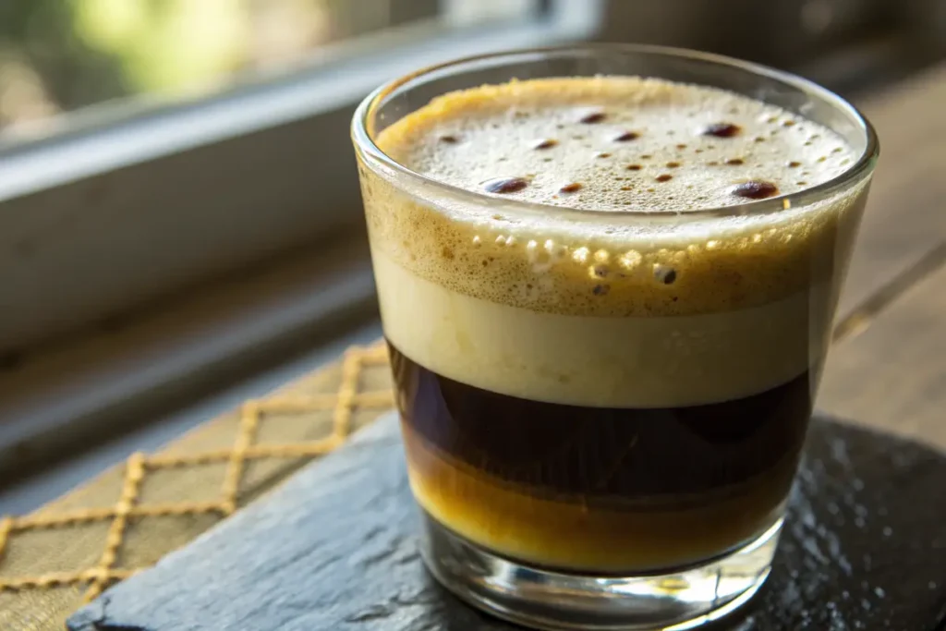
Checking: how far is the caramel colored layer @ <584, 522> from my camera right now? 25 centimeters
what's the real distance the layered coffee drink @ <605, 314> to the dark coffee layer @ <605, 439> 2 centimeters
Please tell me the depth of the dark coffee layer @ <605, 439> as seen from the camera. 24 centimeters
Of the two, the surface at <796, 352> and the surface at <15, 428>, which is closest to the camera? The surface at <796, 352>
Estimate the distance between the camera and the layered coffee drink. 23 centimeters
